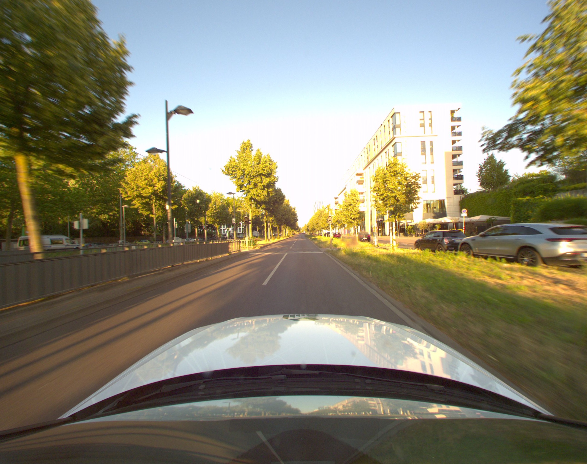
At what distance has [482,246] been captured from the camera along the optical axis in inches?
383

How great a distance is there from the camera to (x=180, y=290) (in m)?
6.12

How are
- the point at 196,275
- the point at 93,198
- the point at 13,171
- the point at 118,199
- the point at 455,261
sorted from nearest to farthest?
the point at 196,275 < the point at 455,261 < the point at 13,171 < the point at 93,198 < the point at 118,199

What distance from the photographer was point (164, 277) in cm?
721

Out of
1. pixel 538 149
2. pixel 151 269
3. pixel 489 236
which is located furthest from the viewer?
pixel 489 236

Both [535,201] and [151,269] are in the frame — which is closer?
[151,269]

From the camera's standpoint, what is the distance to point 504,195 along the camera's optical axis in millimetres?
33333

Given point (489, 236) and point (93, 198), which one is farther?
point (93, 198)

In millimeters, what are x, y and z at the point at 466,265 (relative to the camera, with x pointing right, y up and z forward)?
(5816, -1192, 7547)

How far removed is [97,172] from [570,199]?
2886 cm

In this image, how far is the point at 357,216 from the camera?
24.2m

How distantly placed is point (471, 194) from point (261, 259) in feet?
149

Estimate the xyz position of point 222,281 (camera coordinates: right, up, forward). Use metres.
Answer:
(-2.48, -1.65, 7.24)

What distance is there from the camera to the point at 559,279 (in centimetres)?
548

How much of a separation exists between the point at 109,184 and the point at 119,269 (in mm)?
38098

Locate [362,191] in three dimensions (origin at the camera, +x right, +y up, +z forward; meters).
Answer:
(19.08, 11.38, 65.18)

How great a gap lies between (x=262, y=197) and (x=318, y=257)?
11682 millimetres

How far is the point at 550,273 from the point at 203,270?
11432 millimetres

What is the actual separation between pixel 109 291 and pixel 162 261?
250cm

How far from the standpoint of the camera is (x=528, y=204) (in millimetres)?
21680

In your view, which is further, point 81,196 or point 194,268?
point 81,196

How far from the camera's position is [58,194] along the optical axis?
25.0 metres

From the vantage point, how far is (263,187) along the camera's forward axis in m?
23.1
